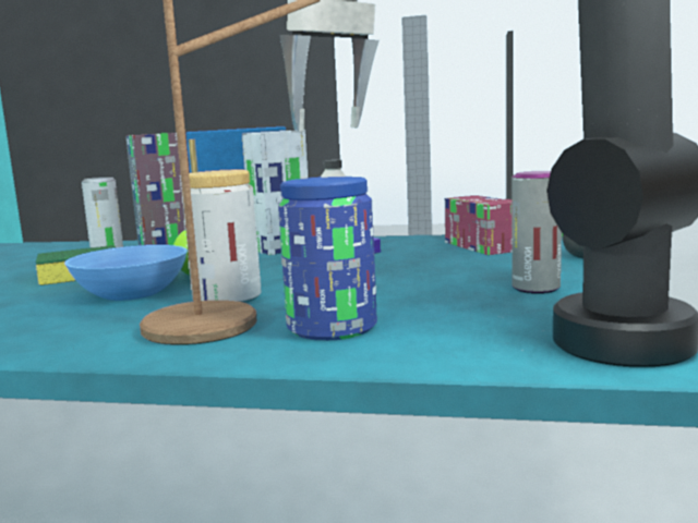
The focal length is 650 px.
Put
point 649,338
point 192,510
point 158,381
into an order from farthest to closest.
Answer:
point 192,510 → point 158,381 → point 649,338

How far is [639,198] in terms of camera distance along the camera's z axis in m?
0.476

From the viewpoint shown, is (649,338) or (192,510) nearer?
(649,338)

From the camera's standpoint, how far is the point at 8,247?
1.257 meters

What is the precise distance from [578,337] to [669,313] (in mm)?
74

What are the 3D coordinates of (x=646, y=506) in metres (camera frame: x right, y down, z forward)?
(0.636, 0.525, 1.419)

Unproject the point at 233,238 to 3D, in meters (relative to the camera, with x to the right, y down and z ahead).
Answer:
(-0.130, -0.026, 0.727)

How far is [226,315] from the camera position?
25.88 inches

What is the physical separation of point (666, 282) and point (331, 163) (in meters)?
0.598

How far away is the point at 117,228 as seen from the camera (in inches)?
42.71

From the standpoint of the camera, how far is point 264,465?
1.648m

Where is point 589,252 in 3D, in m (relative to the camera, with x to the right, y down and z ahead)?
(0.196, -0.008, 0.538)

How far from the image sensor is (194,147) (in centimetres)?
267.8

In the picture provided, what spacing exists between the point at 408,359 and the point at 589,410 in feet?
0.477

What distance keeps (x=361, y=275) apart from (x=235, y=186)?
0.687 ft

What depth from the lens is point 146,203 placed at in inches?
42.39

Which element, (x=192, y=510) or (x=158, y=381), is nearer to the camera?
(x=158, y=381)

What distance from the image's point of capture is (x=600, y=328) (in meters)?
0.512

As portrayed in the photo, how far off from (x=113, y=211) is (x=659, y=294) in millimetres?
853

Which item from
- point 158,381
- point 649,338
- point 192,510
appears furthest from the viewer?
point 192,510

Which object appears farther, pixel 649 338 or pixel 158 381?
pixel 158 381

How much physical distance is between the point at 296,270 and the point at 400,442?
1.250 meters

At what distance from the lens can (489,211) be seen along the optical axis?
944 mm
